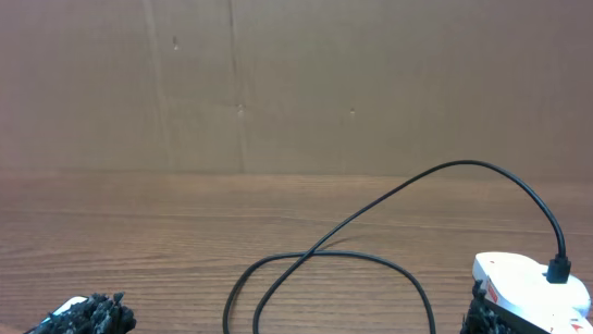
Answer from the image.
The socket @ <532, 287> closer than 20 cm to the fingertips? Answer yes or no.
No
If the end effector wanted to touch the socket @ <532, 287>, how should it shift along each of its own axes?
19.3 cm to the right; 12.2 cm down; 15.4 cm forward
